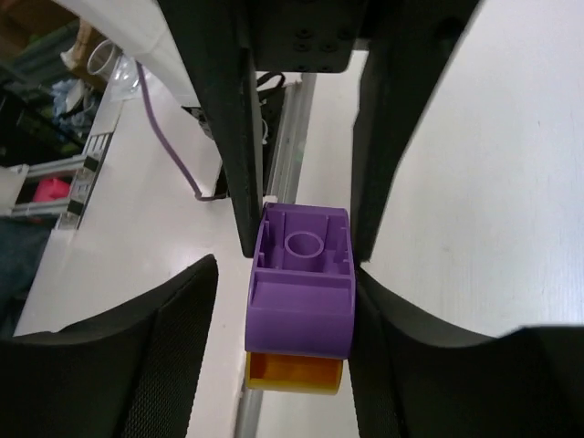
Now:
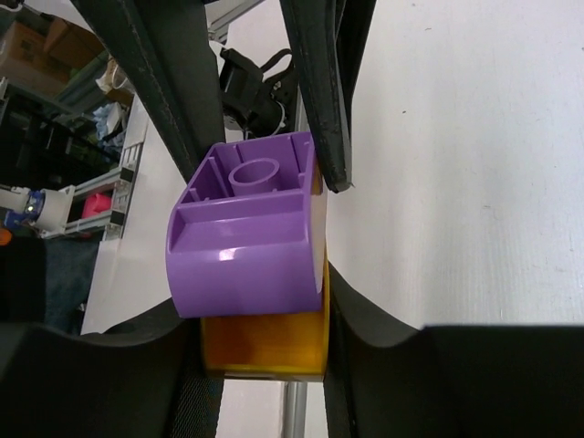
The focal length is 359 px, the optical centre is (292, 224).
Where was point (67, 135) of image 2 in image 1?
[20, 107]
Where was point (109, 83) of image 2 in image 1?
[76, 59]
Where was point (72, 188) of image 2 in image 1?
[25, 168]
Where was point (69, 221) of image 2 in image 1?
[18, 203]
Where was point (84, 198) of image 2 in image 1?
[38, 180]
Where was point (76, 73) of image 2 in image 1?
[36, 39]
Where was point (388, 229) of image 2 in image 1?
hidden
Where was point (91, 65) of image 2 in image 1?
[57, 34]
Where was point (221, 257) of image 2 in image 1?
moved
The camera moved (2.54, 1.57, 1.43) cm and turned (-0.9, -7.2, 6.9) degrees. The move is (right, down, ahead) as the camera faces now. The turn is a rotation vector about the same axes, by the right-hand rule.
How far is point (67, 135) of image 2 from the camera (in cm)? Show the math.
Match in image 1: (20, 107)
Lens distortion: small
Corrected for the turn = (20, 107) rotated by (0.9, 7.2, -6.9) degrees = (73, 139)
Parallax in x = 73 − 67 = 6 px, too small to triangulate
Depth by eye ≈ 225.3 cm
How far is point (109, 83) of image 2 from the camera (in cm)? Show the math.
Match in image 1: (76, 59)
Lens distortion: small
Corrected for the turn = (76, 59) rotated by (0.9, 7.2, -6.9) degrees = (115, 86)
Parallax in x = 115 − 109 = 6 px, too small to triangulate
Depth by eye ≈ 220.5 cm
